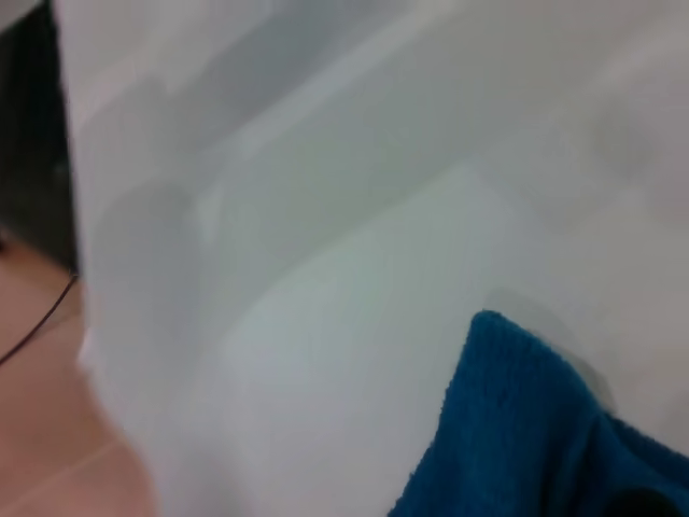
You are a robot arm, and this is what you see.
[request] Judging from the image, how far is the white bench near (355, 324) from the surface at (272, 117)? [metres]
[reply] 0.108 metres
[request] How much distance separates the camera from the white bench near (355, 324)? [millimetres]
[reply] 244 millimetres
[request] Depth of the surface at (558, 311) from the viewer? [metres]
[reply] 0.216 metres
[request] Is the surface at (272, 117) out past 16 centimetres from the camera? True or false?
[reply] true
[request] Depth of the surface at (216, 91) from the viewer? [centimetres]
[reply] 30.8 centimetres
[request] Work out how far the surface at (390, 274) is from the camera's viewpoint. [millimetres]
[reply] 246 millimetres
